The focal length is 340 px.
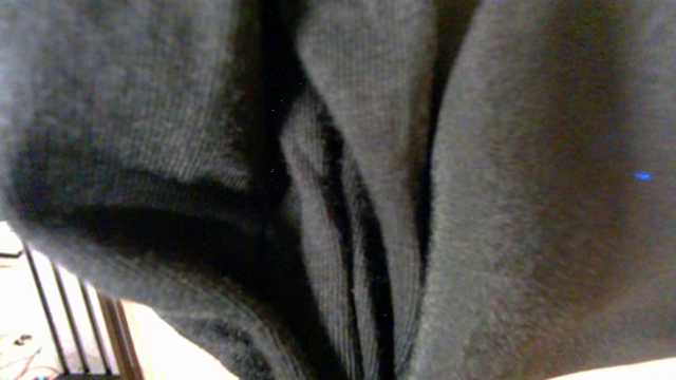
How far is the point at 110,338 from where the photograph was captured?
0.886 feet

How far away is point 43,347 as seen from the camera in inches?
11.77

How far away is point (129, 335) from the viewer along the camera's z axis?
0.267 meters

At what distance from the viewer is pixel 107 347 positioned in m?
0.269

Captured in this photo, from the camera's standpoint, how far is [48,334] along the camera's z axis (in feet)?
0.969
